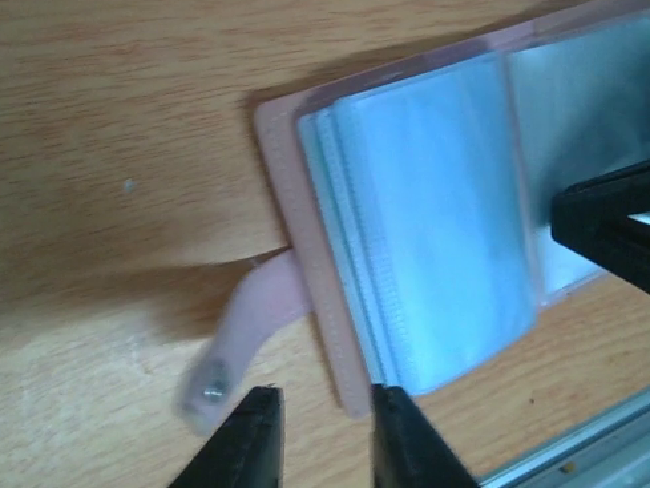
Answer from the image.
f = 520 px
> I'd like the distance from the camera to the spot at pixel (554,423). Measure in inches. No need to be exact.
9
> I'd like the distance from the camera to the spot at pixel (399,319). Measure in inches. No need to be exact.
6
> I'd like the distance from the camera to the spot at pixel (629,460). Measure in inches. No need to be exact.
10
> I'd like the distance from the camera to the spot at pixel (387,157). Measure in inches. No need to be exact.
6
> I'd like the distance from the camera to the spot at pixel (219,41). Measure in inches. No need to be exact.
5
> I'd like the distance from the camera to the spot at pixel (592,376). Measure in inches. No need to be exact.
9
